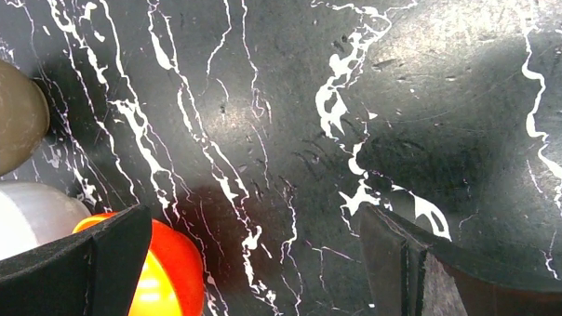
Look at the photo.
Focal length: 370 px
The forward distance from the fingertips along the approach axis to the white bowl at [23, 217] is 0.065 m.
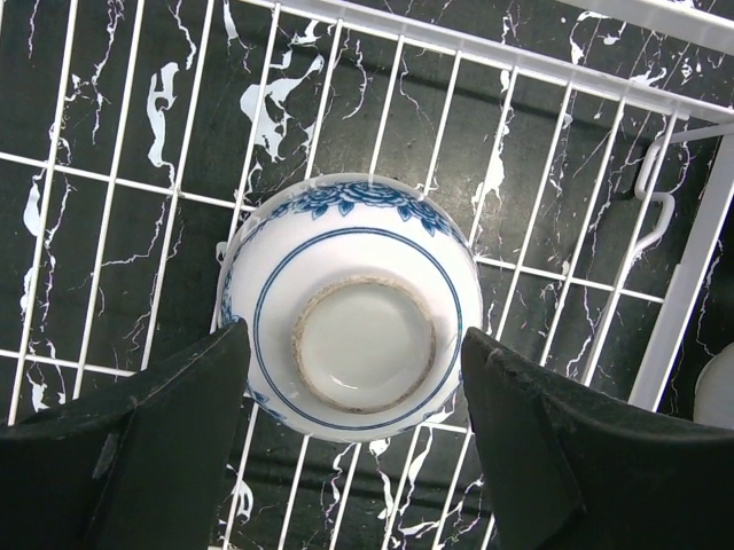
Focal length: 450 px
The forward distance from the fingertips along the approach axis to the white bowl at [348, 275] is 0.014 m.
